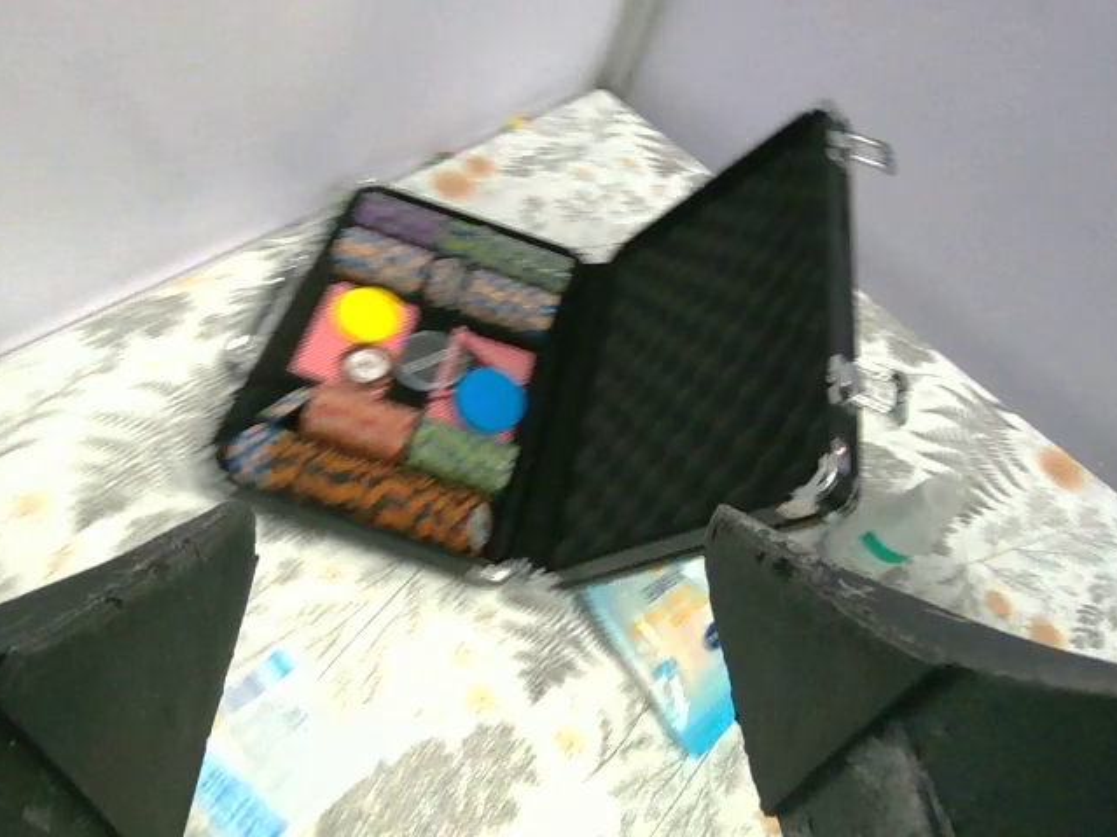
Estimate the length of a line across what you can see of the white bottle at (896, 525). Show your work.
True size ≈ 4.2 cm
Opposite edges: (884, 497), (910, 556)
Size in the image = √((910 - 884)² + (556 - 497)²) = 64 px
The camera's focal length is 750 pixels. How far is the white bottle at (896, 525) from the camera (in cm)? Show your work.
Distance = focal length · true size / size in the image = 750 · 4.2 / 64 = 49.2 cm
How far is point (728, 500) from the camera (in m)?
0.371
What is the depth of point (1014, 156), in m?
0.604
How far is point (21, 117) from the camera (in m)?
0.413
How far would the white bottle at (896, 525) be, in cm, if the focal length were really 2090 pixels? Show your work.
Distance = focal length · true size / size in the image = 2090 · 4.2 / 64 = 137.2 cm
